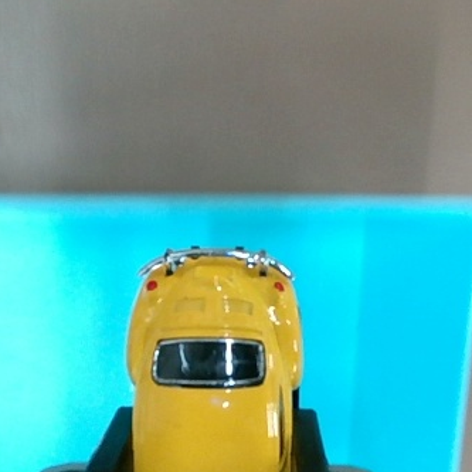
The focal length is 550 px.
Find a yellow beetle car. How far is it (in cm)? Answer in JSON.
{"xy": [214, 332], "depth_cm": 13.8}
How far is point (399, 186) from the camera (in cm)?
30.8
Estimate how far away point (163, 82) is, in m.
0.263
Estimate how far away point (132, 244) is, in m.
0.265
